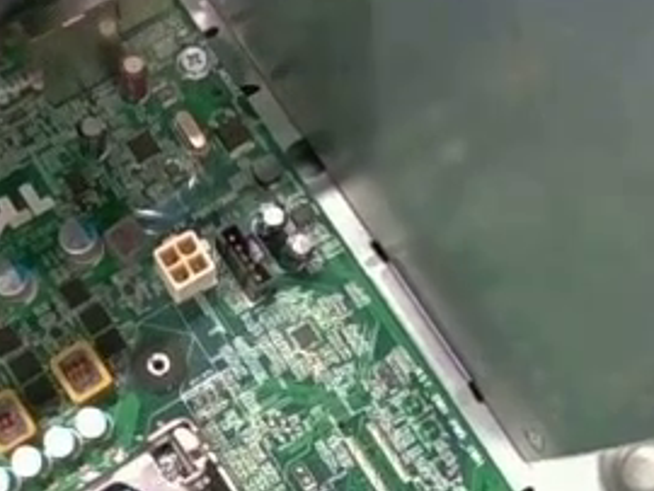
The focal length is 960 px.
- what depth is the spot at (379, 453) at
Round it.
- 0.21 meters
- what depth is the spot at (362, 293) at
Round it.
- 0.22 meters
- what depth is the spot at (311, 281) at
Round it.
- 0.22 meters
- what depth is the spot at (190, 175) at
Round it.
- 0.22 meters
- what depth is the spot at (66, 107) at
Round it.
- 0.22 meters
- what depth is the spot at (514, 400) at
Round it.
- 0.21 meters
